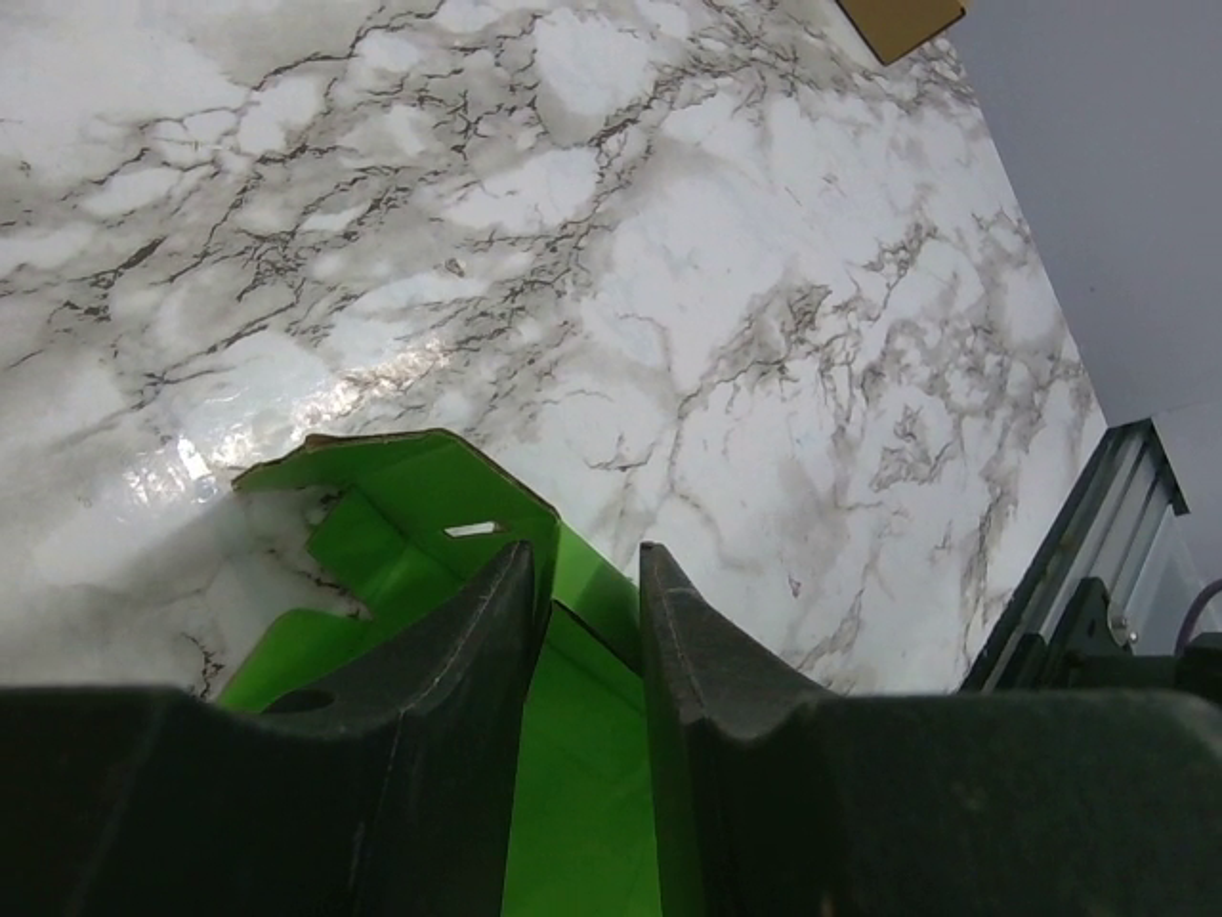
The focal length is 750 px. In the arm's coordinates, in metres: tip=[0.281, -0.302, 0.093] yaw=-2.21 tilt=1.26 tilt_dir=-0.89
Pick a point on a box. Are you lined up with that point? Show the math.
Box: pixel (905, 37)
Where the gripper would land if lowered vertically: (584, 562)
Offset right in the picture ≈ 0.261 m
Offset up in the picture ≈ 0.348 m
Picture right, in the arm's axes = (cos(yaw), sin(yaw)) = (cos(-2.21), sin(-2.21)) = (-0.597, -0.803)
Picture up, in the arm's axes = (-sin(yaw), cos(yaw)) = (0.803, -0.597)
Move = offset right × picture right + offset up × picture up = 0.261 × (-0.597, -0.803) + 0.348 × (0.803, -0.597) = (0.124, -0.417) m
Target = tip + move = (0.281, -0.302) + (0.124, -0.417) = (0.405, -0.719) m
Length of the move = √(0.124² + (-0.417)²) = 0.435 m
Lined up (within 0.02 m)? 0.435 ≥ 0.02, so no
